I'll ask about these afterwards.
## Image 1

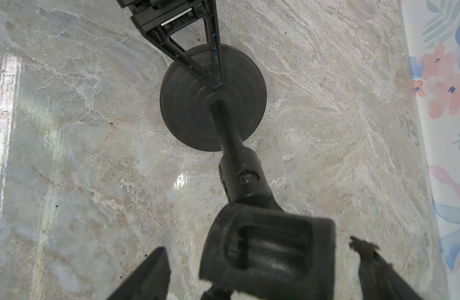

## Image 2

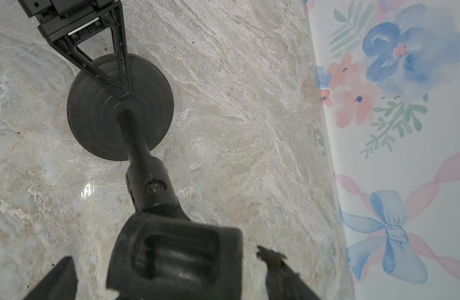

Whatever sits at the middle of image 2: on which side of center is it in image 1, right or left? right
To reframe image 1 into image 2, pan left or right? right
